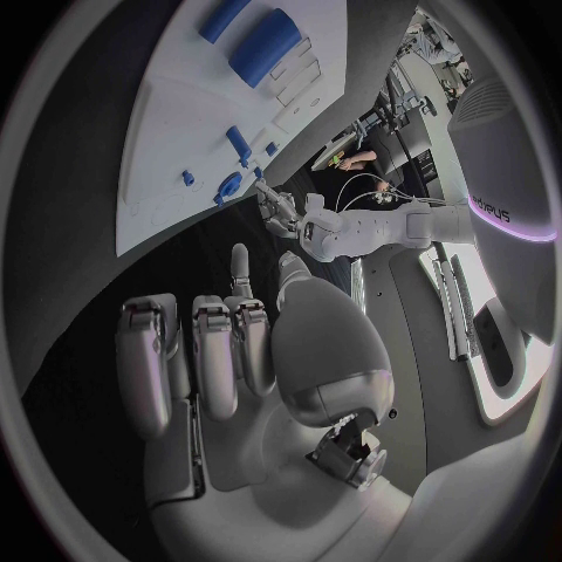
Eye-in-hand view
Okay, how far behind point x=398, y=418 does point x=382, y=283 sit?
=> About 1.10 m.
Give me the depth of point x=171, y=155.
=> 0.12 m, roughly.
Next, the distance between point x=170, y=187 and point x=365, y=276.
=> Roughly 2.73 m in a straight line.
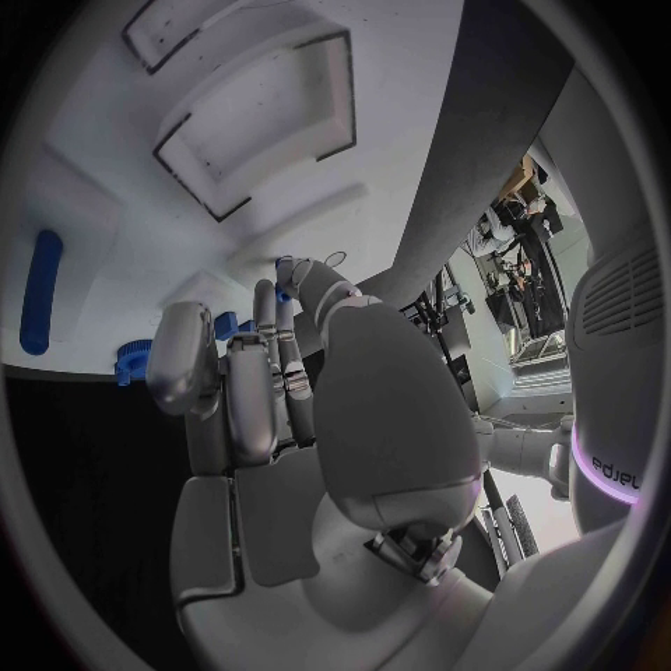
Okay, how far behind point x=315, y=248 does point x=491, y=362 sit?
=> About 2.22 m.
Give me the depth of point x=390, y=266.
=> 0.26 m, roughly.
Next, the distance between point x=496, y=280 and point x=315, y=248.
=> Roughly 3.21 m in a straight line.
